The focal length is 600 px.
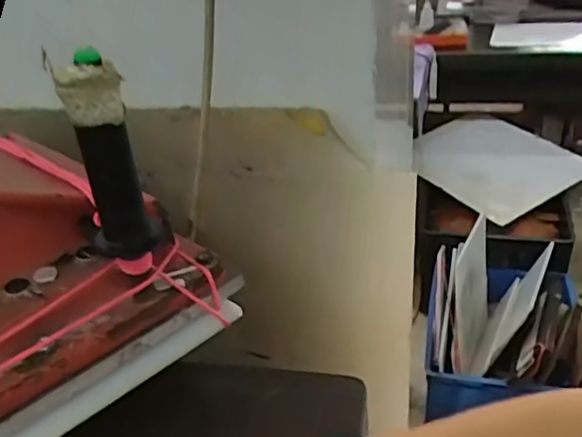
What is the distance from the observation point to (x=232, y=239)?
0.698 meters

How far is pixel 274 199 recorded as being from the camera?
0.665 m

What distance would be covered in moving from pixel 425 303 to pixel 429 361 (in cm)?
49.4

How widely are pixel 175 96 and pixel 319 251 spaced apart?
9.29 inches

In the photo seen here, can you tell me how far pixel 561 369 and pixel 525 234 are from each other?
0.605 metres

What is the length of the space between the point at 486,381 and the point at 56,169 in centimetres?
137.4

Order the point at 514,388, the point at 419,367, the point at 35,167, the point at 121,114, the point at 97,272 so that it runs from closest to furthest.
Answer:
the point at 121,114 < the point at 97,272 < the point at 35,167 < the point at 514,388 < the point at 419,367

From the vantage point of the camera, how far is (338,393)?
1.701 feet

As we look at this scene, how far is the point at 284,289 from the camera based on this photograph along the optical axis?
72.0cm

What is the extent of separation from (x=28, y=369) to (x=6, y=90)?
19.24 inches

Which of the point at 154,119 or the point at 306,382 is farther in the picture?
the point at 154,119

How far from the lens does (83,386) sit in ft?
1.368

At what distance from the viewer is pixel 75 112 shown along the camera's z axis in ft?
1.218

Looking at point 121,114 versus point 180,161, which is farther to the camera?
point 180,161

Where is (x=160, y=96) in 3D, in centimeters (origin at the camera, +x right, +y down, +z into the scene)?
(-14.7, -13.7, 67.3)

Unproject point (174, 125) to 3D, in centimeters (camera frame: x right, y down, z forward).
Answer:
(-12.8, -10.2, 66.0)

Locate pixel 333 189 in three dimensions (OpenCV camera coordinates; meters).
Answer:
(0.046, -0.031, 0.638)

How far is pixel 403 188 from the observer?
62.4 cm

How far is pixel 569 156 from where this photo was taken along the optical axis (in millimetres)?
2602

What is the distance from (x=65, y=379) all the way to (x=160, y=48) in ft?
1.165

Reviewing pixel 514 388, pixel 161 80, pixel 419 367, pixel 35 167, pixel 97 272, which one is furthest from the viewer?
pixel 419 367

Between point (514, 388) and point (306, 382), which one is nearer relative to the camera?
point (306, 382)

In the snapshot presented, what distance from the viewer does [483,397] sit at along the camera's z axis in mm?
1560
